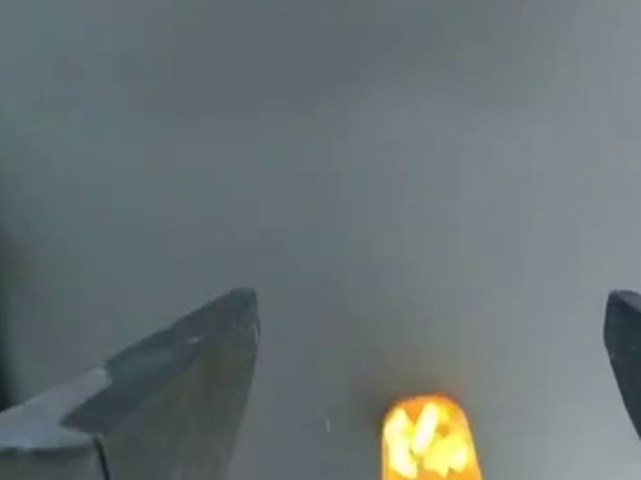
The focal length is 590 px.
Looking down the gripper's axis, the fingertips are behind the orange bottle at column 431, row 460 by 3.4 in.
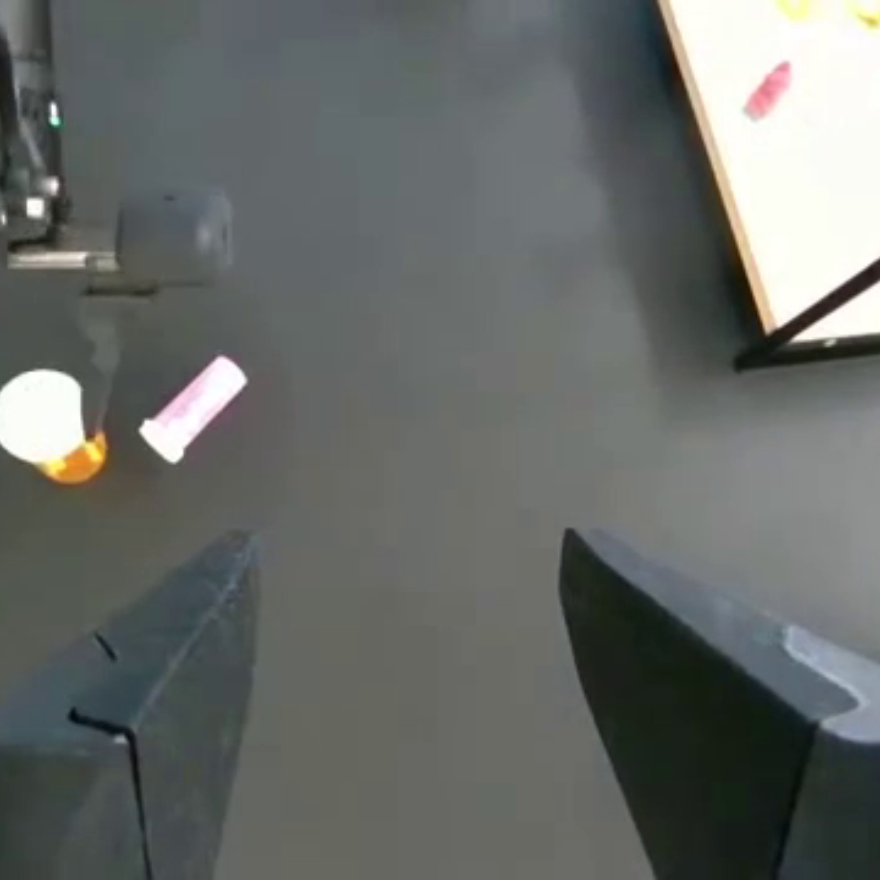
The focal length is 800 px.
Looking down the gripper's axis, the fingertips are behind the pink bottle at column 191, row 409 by 12.8 in.
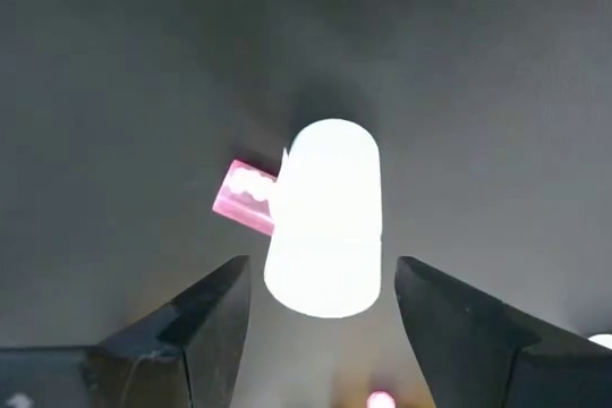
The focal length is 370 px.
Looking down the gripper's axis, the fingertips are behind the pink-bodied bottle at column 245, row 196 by 1.5 in.
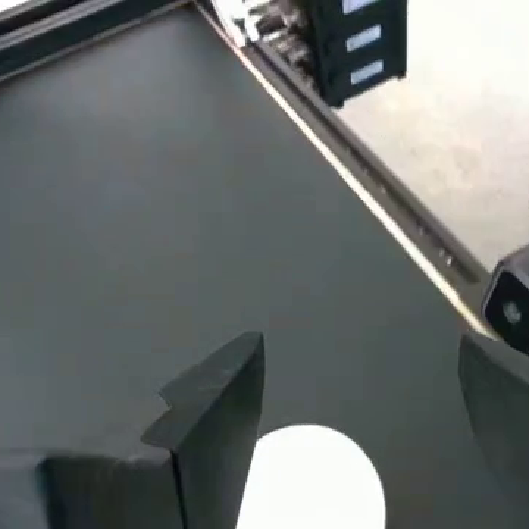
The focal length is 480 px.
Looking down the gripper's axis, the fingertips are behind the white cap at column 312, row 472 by 0.3 in.
